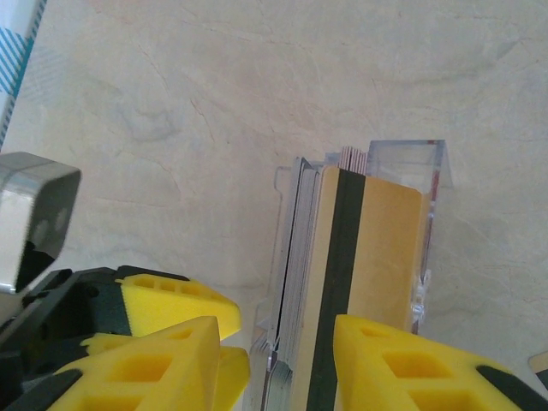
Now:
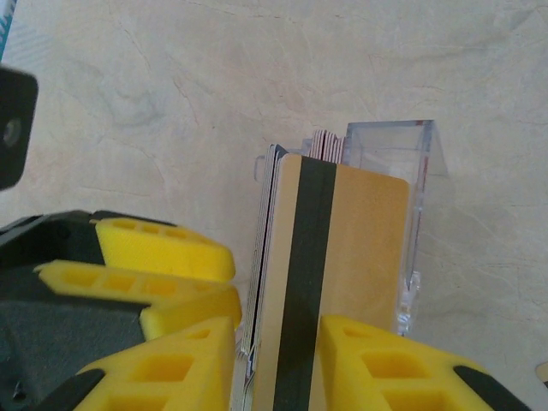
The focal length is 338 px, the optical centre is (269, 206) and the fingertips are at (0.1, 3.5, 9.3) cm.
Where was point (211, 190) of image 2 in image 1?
[226, 200]
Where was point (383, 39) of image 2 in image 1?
[385, 65]
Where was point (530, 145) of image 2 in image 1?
[518, 159]
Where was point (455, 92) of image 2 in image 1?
[450, 112]
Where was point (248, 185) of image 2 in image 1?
[261, 196]
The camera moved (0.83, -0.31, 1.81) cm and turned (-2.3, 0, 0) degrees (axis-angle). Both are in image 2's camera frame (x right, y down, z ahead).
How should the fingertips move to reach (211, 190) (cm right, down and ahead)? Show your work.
Same point in image 1: (226, 200)
Lens distortion: small
With the camera's turn undone = (226, 200) rotated by (2.3, 0, 0) degrees = (226, 186)
Parallax in x = 226 − 211 = 15 px
Pixels from centre = 226 − 269 = -43 px
Depth = (focal length × move right − pixels from centre × move ahead) / parallax = (338 × 0.83 − (-43) × 1.81) / 15 = (280.54 − (-77.83)) / 15 = 358.37 / 15 = 23.9 cm
Right of the camera = (x − centre x) × depth / focal length = (211 − 269) × 23.9 / 338 = -4.1 cm
Down from the camera = (y − centre y) × depth / focal length = (190 − 206) × 23.9 / 338 = -1.1 cm
Offset = (right, down, depth) − fingertips = (-4.1, -1.1, 23.9) − (0.1, 3.5, 9.3) = (-4.2, -4.6, 14.6) cm
Is that point where the fingertips would close? no
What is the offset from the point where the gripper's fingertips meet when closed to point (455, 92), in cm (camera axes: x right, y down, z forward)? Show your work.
Same point in image 1: (450, 112)
Lens distortion: small
With the camera's turn undone = (450, 112) rotated by (2.3, 0, 0) degrees = (452, 97)
Parallax in y = 97 − 92 = 5 px, too small to triangulate
Depth ≈ 17.1 cm
Right of the camera ≈ 9.5 cm
Down from the camera ≈ -5.9 cm
Offset = (right, down, depth) − fingertips = (9.5, -5.9, 17.1) − (0.1, 3.5, 9.3) = (9.4, -9.4, 7.8) cm
Is that point where the fingertips would close? no
